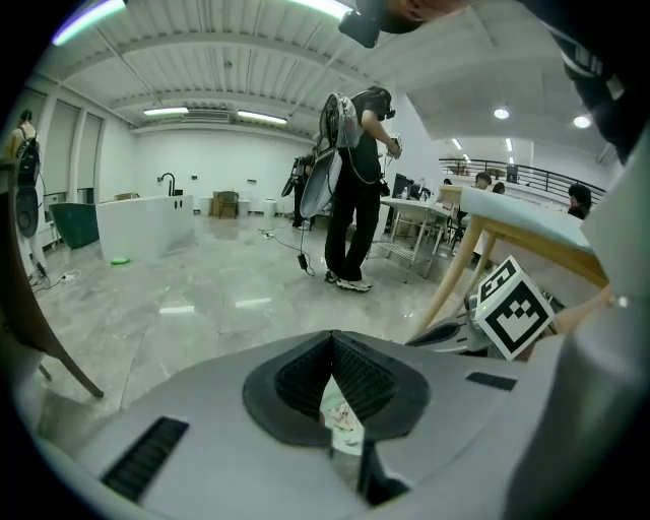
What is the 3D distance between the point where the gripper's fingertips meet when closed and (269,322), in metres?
0.748

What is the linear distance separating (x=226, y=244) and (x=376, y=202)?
5.634ft

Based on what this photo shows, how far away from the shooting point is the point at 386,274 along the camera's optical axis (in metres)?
1.572

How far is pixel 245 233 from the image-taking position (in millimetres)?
2222

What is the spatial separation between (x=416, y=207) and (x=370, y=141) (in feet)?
2.547

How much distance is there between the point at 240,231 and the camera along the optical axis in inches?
90.54

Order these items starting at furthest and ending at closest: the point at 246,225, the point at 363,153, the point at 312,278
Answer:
the point at 246,225 > the point at 312,278 > the point at 363,153

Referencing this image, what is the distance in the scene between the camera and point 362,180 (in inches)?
35.79

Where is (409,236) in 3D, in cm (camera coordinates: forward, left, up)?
(244.2, -138.7, 36.0)

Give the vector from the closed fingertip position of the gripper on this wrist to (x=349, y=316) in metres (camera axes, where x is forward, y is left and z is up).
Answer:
(0.770, -0.118, -0.304)

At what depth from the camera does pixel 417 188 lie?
2.679 meters

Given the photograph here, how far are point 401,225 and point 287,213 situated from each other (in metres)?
3.689

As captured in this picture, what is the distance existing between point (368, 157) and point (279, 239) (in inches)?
66.57

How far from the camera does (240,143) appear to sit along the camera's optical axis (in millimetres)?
3476

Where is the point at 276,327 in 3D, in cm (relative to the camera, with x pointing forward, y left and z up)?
(70.6, 26.1, -35.4)

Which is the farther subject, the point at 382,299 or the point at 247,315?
the point at 382,299

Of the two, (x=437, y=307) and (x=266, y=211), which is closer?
(x=437, y=307)

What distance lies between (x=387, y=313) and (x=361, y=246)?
0.502 metres

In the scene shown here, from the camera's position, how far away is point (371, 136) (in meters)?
0.851

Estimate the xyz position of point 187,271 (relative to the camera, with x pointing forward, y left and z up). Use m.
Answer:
(0.955, 1.119, -0.116)

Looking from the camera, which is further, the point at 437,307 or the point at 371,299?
the point at 371,299

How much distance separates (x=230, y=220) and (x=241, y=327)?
312.7 cm

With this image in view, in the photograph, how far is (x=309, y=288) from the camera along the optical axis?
43.29 inches

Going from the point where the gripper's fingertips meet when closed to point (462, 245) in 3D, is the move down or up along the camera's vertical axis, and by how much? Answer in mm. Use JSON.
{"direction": "up", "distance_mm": 93}

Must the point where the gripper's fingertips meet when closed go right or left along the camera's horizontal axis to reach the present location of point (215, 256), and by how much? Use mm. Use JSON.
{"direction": "left", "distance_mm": 1119}

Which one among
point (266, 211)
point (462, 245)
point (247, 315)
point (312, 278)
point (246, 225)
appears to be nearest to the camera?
point (462, 245)

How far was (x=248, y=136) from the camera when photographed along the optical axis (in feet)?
11.474
